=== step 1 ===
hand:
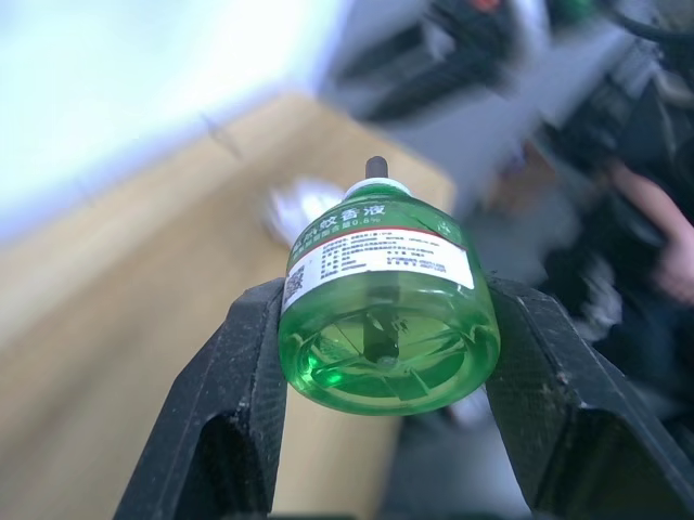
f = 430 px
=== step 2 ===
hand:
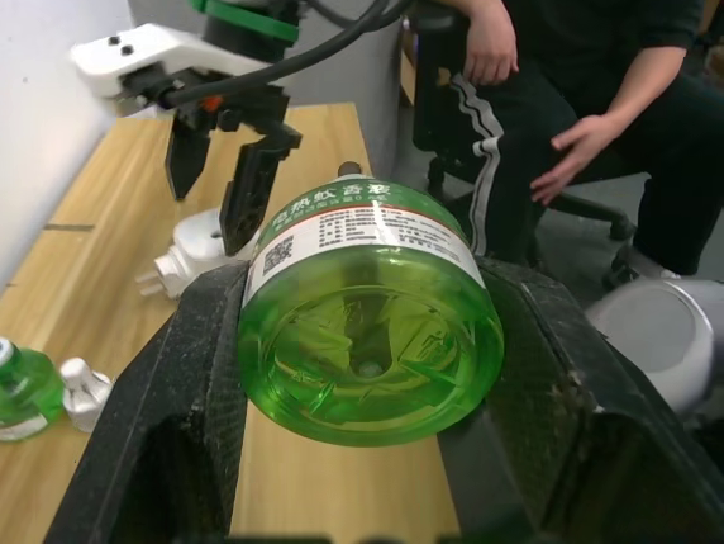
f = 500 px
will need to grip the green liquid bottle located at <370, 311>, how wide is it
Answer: 4.0 centimeters
